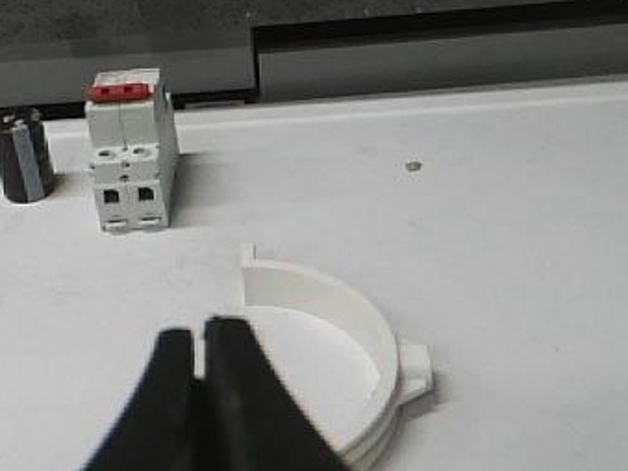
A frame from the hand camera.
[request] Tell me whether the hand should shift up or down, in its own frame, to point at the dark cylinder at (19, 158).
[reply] In the gripper frame, pointing straight at the dark cylinder at (19, 158) requires the gripper to move down.
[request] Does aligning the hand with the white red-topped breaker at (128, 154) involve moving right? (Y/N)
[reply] N.
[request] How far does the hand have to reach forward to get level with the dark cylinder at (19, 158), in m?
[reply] 0.362 m.
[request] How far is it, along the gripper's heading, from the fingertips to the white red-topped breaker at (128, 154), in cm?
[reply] The white red-topped breaker at (128, 154): 32.6 cm.
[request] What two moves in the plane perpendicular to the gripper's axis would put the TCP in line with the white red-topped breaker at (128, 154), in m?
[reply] Move the gripper 0.038 m left and 0.093 m down.
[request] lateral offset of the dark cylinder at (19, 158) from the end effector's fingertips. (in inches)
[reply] 4.0 in left.
